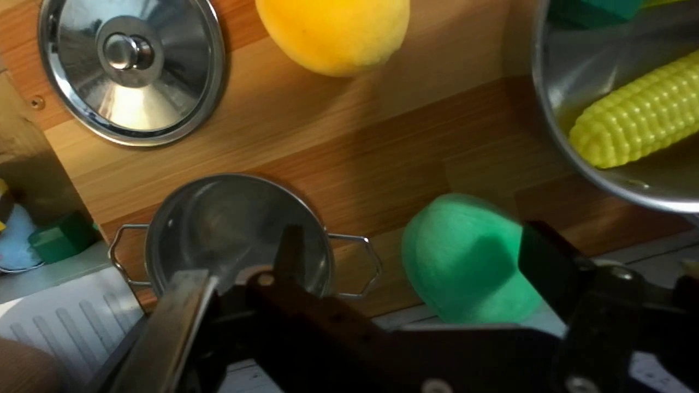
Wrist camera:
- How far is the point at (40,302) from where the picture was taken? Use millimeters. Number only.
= 277
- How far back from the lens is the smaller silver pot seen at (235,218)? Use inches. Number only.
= 10.5
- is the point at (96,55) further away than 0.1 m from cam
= Yes.
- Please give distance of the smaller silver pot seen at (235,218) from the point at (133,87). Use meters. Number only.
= 0.099
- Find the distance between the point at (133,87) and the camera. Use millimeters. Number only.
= 236
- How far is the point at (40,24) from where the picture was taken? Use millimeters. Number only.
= 226
